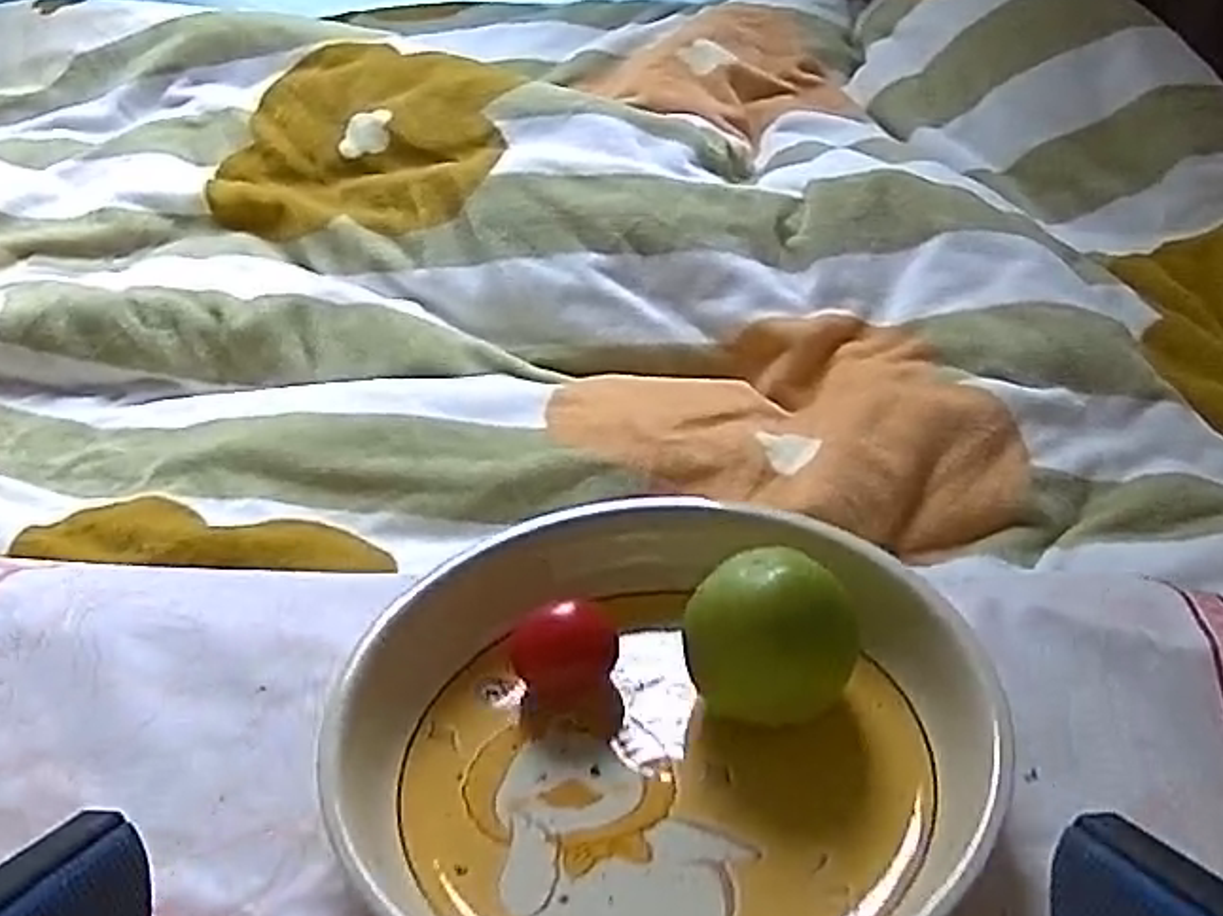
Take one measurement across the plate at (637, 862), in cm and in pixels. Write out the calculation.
Real span ~ 19.6 cm
Opposite edges: (319, 766), (1011, 766)
Span in the image = 1011 - 319 = 692 px
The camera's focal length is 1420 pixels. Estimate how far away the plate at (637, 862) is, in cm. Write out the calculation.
Distance from the camera = focal length * real span / span in the image = 1420 * 19.6 / 692 = 40.2 cm
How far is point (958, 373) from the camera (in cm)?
83.7
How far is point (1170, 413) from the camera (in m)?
0.81
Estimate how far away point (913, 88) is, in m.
1.16
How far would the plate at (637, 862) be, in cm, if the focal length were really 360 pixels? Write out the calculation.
Distance from the camera = focal length * real span / span in the image = 360 * 19.6 / 692 = 10.2 cm
